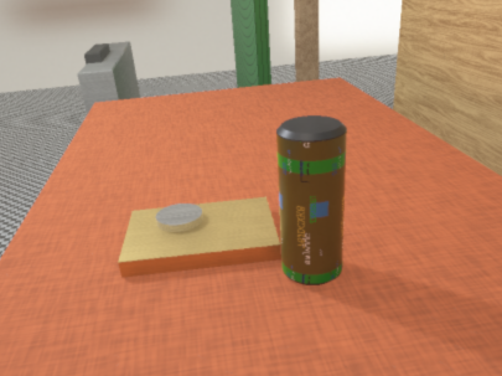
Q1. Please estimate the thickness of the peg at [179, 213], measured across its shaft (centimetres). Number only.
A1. 4.8

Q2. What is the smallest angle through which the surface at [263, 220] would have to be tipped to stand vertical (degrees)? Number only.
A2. 90

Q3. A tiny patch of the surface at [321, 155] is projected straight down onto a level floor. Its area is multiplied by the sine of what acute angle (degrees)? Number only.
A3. 0

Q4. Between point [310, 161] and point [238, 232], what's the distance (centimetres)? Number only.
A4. 13.5

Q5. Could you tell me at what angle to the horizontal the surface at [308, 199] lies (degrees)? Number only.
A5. 90

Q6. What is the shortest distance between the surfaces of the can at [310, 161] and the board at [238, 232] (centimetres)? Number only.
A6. 0.7

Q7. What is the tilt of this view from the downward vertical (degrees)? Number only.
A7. 66

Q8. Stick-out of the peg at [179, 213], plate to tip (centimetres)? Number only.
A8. 0.8

